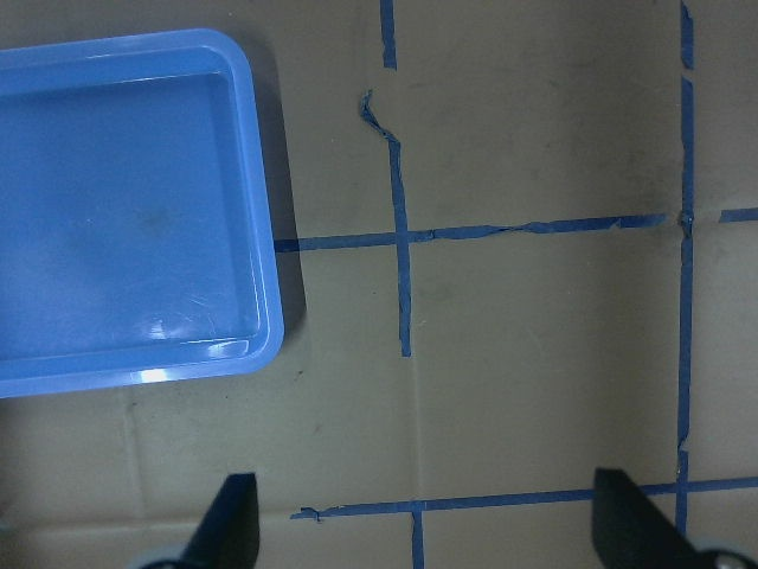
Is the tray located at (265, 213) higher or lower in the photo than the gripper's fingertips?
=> higher
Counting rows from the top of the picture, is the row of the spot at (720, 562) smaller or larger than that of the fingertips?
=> larger
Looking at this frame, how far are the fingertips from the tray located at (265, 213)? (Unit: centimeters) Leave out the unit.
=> 30.4
